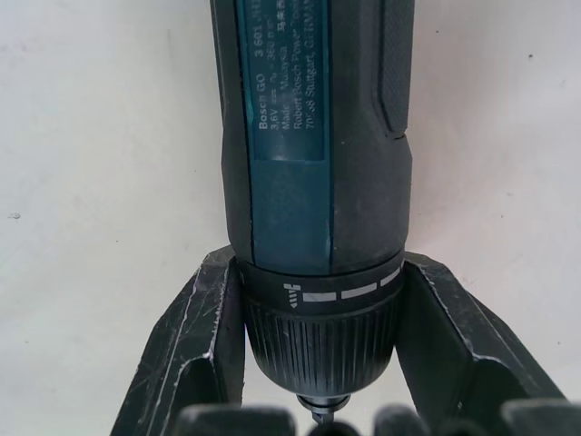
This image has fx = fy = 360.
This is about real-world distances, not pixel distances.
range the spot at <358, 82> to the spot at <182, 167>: 0.05 m
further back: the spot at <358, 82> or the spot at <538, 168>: The spot at <538, 168>
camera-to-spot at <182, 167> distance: 0.09 m
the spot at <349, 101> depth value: 0.06 m
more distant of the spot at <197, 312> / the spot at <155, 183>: The spot at <155, 183>
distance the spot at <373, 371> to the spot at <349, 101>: 0.06 m
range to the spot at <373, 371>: 0.08 m
